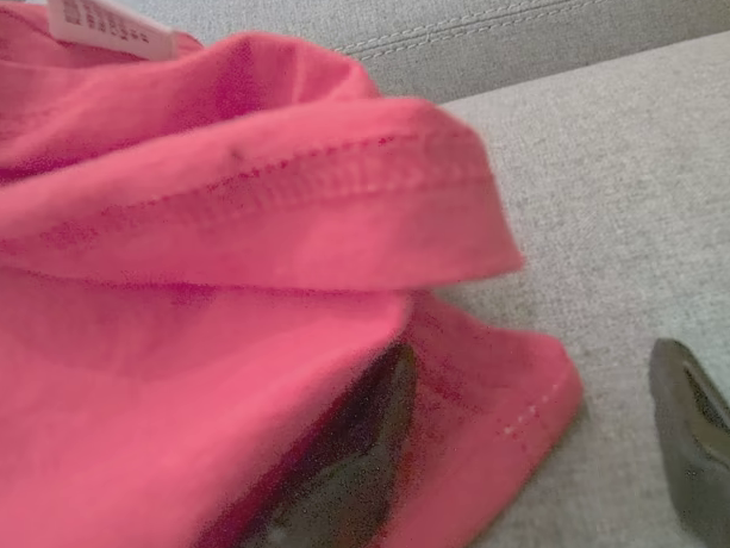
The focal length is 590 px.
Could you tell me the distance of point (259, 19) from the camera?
361 mm

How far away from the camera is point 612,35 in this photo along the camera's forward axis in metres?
0.308

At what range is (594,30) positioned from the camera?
309 mm

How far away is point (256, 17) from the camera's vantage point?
36.4 centimetres

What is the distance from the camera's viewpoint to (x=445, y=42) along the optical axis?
32.4 centimetres

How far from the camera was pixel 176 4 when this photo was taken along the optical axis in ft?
1.322

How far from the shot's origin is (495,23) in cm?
31.7

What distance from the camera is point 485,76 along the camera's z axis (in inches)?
12.85
